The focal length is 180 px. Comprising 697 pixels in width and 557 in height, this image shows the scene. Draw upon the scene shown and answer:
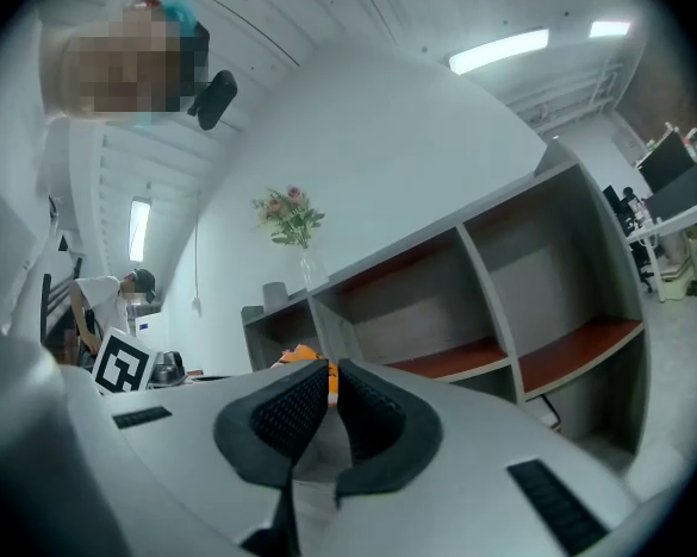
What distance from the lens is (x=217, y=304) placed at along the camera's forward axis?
939 millimetres

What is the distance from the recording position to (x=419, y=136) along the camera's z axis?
40.2 centimetres

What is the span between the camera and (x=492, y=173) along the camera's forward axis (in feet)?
1.040

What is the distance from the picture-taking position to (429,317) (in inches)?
14.88

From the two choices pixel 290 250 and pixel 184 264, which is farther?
pixel 184 264

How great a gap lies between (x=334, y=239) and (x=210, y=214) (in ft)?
4.139

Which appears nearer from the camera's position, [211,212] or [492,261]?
[492,261]

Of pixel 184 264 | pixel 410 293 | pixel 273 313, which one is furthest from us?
pixel 184 264

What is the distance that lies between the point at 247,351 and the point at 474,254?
36.40 inches

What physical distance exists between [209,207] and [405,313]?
1627mm

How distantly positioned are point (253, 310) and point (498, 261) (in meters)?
0.695

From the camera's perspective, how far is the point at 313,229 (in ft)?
1.857

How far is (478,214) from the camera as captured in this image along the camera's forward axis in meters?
0.232

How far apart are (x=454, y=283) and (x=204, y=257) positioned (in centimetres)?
152.4

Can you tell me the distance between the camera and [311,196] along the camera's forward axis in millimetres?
587

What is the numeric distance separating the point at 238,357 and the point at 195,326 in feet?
2.509

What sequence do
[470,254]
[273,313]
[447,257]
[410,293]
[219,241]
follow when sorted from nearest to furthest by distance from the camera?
[470,254], [447,257], [410,293], [273,313], [219,241]

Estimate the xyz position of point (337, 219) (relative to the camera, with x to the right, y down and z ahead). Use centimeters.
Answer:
(-3.1, -17.8, 52.4)

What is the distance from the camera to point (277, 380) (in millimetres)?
76

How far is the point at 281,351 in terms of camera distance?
0.592 meters

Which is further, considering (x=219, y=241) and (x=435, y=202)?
(x=219, y=241)

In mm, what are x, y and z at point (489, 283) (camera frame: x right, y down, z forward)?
(199, 9, 221)

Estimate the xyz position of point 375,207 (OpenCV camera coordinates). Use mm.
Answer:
(75, -191, 464)
